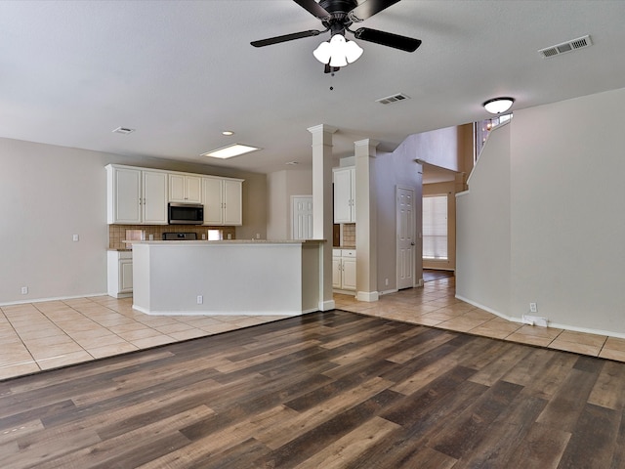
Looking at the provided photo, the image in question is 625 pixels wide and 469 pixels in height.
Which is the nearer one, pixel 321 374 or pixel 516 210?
pixel 321 374

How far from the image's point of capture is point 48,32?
2680 millimetres

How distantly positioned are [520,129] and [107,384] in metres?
5.11

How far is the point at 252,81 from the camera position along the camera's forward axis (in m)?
3.61

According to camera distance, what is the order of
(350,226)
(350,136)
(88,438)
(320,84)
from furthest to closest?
(350,226), (350,136), (320,84), (88,438)

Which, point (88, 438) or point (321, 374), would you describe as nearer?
point (88, 438)

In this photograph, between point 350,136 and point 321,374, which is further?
point 350,136

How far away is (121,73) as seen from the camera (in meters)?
3.39

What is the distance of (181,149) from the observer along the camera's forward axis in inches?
254

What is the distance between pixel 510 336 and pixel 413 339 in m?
1.06

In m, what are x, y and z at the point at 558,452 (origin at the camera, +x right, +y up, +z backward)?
(1.29, -1.15, -1.89)

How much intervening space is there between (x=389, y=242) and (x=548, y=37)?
4288 mm

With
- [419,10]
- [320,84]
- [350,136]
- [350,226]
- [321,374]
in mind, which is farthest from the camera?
[350,226]

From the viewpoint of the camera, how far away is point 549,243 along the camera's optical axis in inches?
166

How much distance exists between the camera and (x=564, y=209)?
4.12 meters

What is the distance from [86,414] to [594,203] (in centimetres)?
504

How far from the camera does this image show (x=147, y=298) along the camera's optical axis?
4984 millimetres

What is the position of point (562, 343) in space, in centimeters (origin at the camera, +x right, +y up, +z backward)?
(254, -111, -366)

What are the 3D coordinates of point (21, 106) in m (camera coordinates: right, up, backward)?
(-3.46, 1.52, -4.27)

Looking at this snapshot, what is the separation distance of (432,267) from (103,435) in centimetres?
1043

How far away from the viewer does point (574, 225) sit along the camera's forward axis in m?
4.05

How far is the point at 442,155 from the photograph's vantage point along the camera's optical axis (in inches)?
335

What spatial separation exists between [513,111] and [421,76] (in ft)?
5.73
